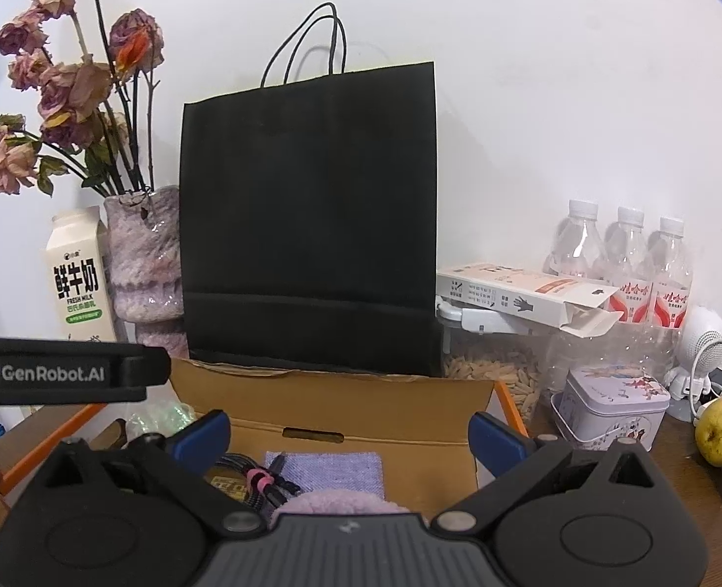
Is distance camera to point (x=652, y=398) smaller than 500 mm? Yes
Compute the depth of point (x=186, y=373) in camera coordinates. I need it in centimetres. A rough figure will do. 33 cm
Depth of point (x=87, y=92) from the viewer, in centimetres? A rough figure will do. 24 cm
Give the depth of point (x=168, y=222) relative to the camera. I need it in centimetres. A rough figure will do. 35 cm
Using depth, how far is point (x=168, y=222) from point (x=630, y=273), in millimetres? 501 mm
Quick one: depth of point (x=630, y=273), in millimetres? 323 mm
